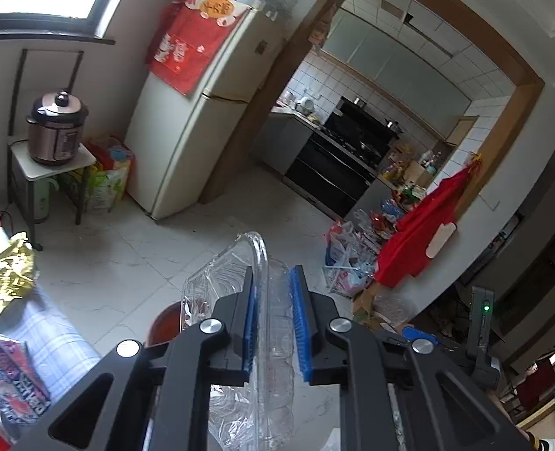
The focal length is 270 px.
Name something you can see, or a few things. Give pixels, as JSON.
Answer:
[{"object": "clear plastic clamshell container", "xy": [254, 422]}, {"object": "gold foil wrapper", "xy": [8, 274]}, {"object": "snack packet", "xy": [11, 370]}]

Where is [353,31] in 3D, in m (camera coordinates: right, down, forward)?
(0.942, -2.350, 2.547)

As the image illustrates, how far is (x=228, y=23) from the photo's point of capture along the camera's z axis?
100.2cm

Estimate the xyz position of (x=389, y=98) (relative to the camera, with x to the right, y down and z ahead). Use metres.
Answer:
(1.420, -1.576, 2.897)

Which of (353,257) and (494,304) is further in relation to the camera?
(353,257)

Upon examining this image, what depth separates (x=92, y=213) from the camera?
1.311 metres

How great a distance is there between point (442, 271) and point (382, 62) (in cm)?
248.9

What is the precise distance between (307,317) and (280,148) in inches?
126.51

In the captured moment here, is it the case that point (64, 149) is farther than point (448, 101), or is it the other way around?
point (448, 101)

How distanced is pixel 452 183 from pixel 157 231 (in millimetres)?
1909

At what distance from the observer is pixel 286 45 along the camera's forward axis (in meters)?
1.431

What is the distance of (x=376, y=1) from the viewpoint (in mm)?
1801

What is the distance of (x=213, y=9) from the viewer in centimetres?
99.4

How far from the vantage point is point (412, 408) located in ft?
0.179

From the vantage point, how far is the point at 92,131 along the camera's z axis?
4.208 ft

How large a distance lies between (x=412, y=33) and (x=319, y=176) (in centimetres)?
202.6

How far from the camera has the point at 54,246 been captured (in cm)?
100.6
